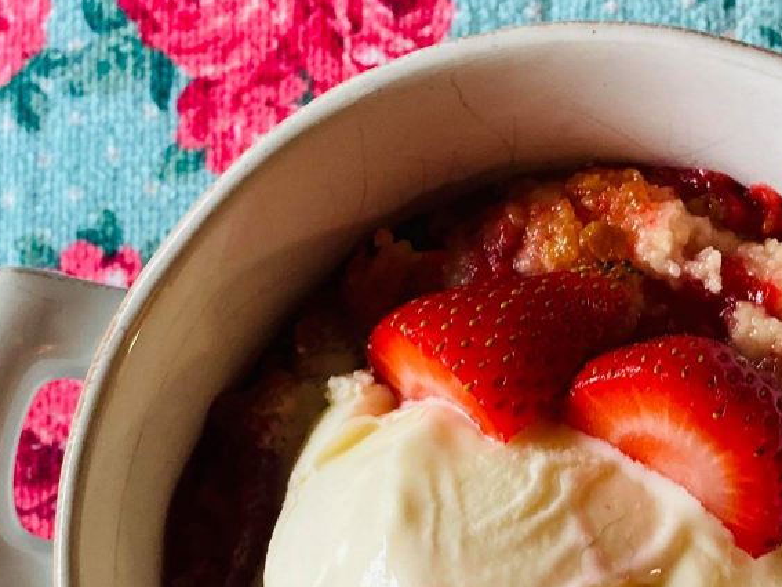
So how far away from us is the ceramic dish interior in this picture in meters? 0.257
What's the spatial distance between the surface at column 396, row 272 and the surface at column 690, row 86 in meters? 0.044
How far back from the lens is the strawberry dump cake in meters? 0.243
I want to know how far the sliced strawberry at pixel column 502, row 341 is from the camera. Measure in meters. 0.240
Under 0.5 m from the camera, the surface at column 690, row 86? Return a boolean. True
